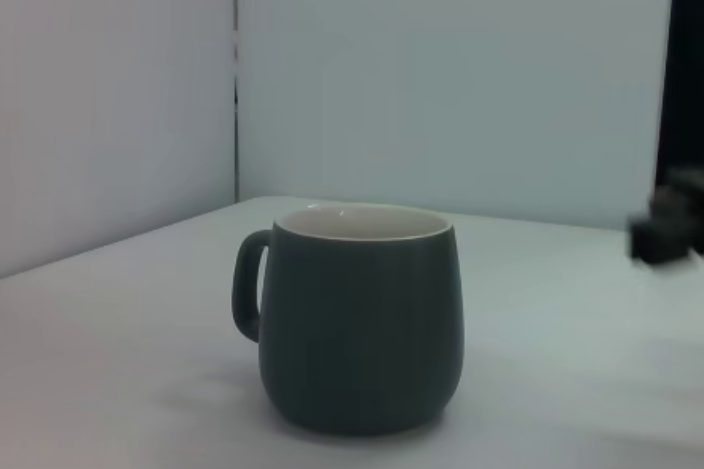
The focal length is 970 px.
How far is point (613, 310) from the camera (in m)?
0.599
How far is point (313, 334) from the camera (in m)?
0.404
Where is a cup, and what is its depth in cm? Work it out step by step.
Pixel: (356, 331)
Endpoints: (347, 204), (347, 434)
Size in pixels = 434 - 204 = 230 px
Real size ≈ 10.4 cm
Depth = focal length · real size / size in pixels = 970 · 10.4 / 230 = 43.9 cm
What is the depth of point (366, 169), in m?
0.862
